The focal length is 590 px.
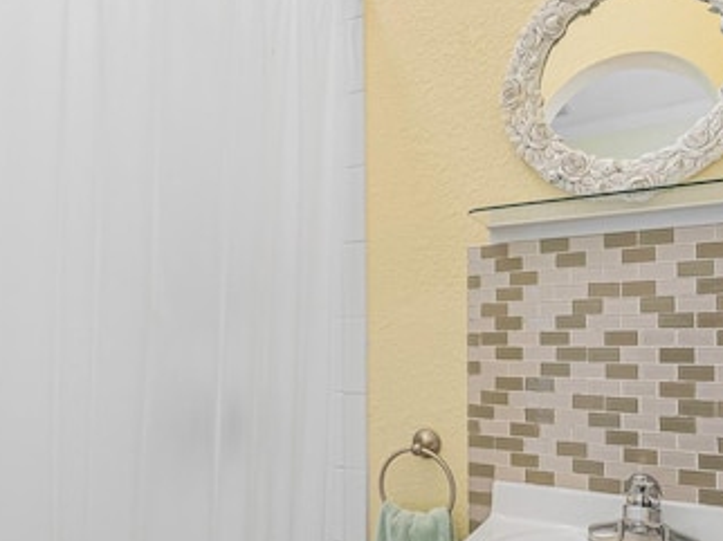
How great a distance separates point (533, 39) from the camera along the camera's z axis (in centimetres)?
123

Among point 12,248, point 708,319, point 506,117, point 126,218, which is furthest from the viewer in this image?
point 506,117

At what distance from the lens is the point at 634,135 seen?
1120 millimetres

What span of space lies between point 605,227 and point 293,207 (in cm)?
60

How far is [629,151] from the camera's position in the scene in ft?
3.66

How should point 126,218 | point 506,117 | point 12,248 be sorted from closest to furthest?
point 12,248 < point 126,218 < point 506,117

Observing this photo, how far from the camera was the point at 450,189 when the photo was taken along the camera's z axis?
1.30 metres

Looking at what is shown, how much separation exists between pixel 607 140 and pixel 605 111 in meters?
0.06

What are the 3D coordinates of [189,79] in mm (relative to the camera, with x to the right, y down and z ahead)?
(-268, -289, 969)

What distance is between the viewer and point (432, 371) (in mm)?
1267

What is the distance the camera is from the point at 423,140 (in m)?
1.35

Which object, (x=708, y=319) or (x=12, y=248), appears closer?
(x=12, y=248)

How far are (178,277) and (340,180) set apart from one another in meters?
0.56

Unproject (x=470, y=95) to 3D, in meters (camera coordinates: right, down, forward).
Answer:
(0.23, -0.36, 1.31)

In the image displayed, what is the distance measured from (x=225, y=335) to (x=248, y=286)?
0.10 m

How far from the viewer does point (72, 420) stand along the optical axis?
0.72m

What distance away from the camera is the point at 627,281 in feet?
3.56

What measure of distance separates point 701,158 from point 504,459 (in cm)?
65

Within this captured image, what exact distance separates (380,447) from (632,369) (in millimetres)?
562

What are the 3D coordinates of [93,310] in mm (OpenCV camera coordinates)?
(-349, 58, 768)

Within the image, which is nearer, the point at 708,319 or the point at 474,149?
the point at 708,319

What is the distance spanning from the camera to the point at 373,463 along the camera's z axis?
131 cm

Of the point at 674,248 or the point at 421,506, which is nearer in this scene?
the point at 674,248
